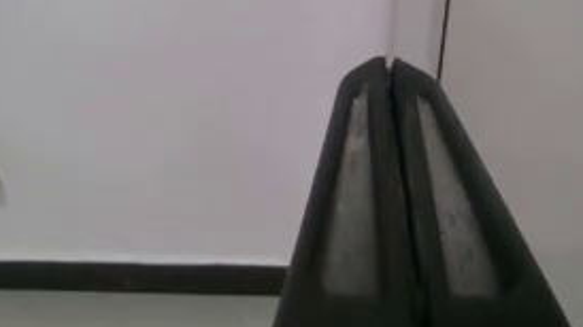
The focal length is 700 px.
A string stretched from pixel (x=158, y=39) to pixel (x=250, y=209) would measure 0.262 meters.
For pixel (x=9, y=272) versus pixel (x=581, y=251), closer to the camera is pixel (x=581, y=251).
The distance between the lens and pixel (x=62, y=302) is 0.979 meters.
